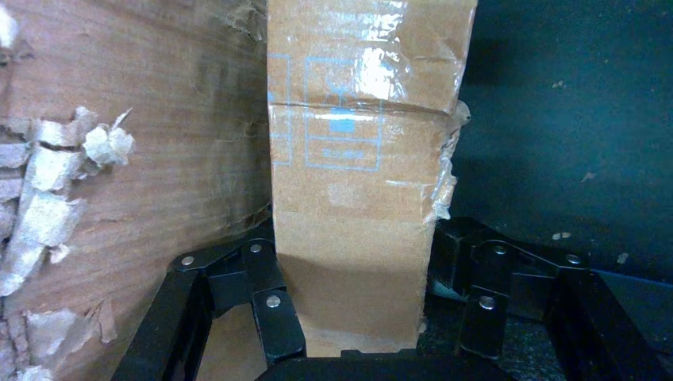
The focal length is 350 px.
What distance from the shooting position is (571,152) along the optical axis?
0.241 m

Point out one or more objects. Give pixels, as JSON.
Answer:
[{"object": "box", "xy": [357, 158]}]

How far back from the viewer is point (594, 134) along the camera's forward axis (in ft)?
0.771

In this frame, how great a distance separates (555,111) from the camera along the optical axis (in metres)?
0.240
